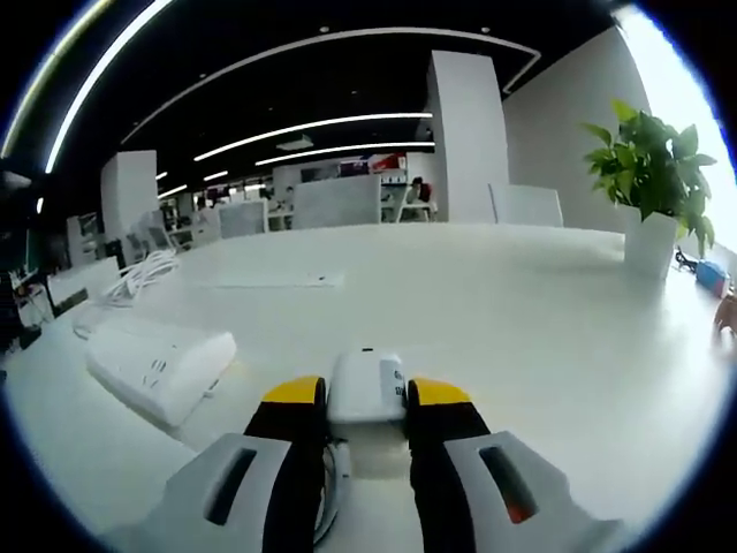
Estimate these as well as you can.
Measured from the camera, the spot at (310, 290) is 12.3 inches away.
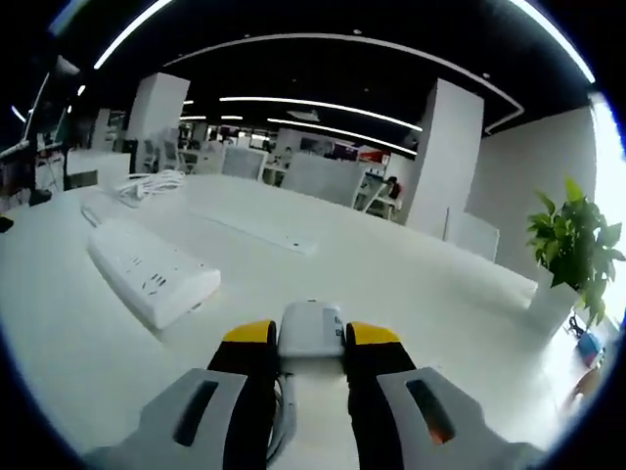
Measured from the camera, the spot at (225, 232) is 13.6 inches away.
